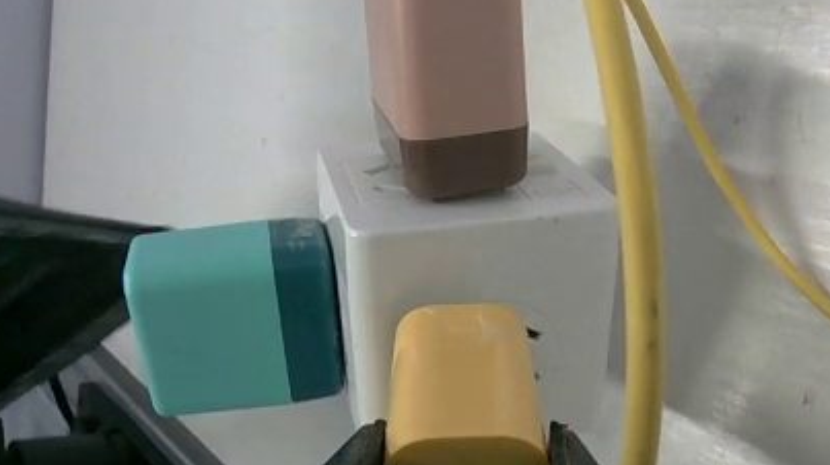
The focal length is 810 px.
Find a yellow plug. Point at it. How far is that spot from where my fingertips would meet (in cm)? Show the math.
Where the fingertips would meet: at (469, 448), depth: about 14.9 cm
Yellow plug: at (466, 439), depth: about 12.7 cm
Ahead = object depth - fingertip depth = 12.7 - 14.9 = -2.2 cm
Right of the fingertips: about 0.0 cm
Down from the fingertips: about -0.4 cm
Distance = sqrt(ahead^2 + right^2 + down^2) = sqrt((-2.2)^2 + 0.0^2 + (-0.4)^2) = 2.2 cm
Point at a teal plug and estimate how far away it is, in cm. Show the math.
Pixel: (231, 301)
Edges: (223, 227), (244, 407)
Size in pixels = sqrt((244 - 223)^2 + (407 - 227)^2) = 181 px
True size: about 4.2 cm
Depth = focal length * true size / size in pixels = 810 * 4.2 / 181 = 18.8 cm
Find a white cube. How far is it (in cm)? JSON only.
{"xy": [530, 247], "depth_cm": 16.5}
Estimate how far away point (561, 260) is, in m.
0.168
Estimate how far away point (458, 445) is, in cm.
12.7
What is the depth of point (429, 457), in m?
0.127
